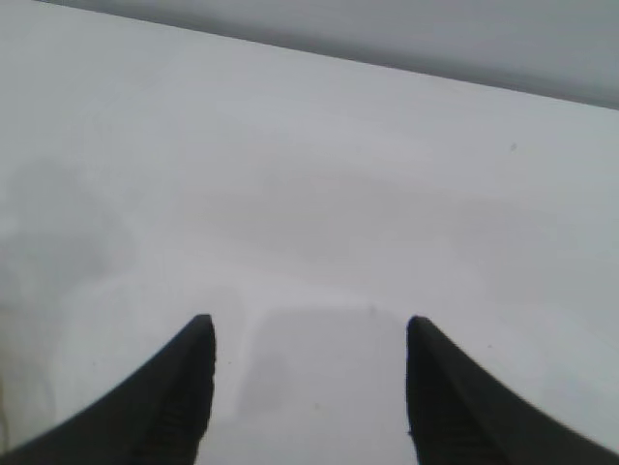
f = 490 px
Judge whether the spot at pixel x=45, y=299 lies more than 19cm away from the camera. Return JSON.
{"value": true}

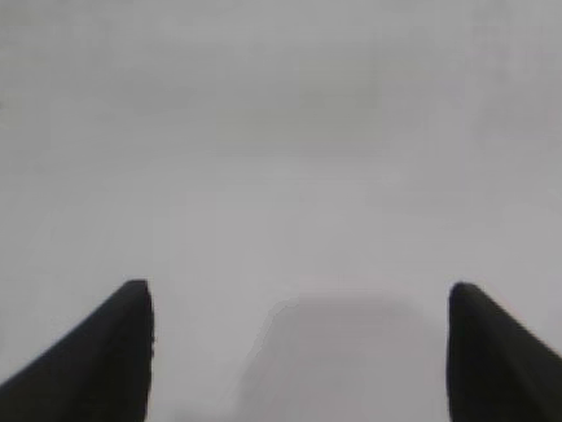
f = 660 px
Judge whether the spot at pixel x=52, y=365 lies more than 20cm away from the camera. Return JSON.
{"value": false}

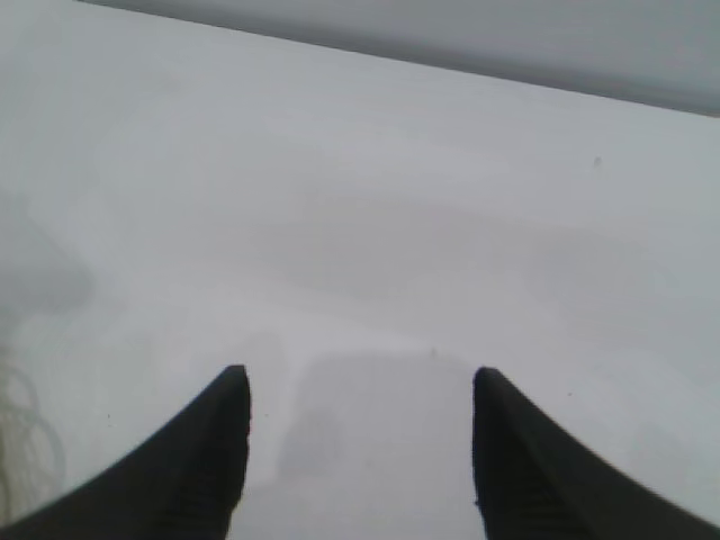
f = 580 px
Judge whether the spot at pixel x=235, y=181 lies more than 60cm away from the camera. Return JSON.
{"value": false}

